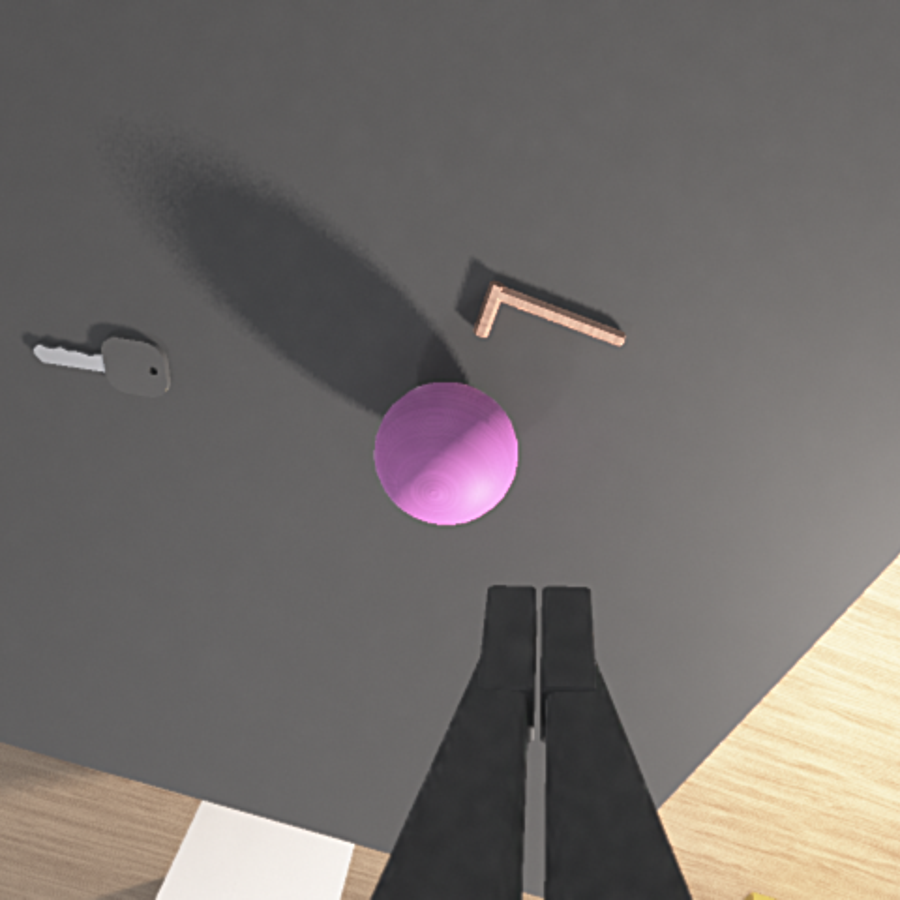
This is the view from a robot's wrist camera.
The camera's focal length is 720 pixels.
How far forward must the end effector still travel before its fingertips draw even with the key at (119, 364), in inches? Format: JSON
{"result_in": 6.4}
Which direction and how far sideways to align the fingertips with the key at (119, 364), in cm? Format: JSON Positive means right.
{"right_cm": -18.0}
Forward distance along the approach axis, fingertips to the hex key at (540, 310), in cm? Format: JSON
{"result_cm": 15.6}
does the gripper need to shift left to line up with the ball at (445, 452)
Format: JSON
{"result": true}
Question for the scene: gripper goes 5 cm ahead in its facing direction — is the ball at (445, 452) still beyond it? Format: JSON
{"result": true}
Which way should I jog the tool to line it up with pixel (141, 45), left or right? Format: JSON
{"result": "left"}
